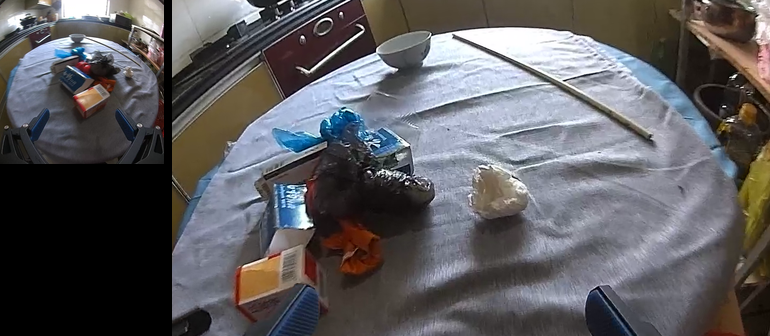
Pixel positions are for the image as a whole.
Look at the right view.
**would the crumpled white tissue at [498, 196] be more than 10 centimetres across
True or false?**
False.

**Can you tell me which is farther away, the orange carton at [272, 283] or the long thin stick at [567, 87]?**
long thin stick

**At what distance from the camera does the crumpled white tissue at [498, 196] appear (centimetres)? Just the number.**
28

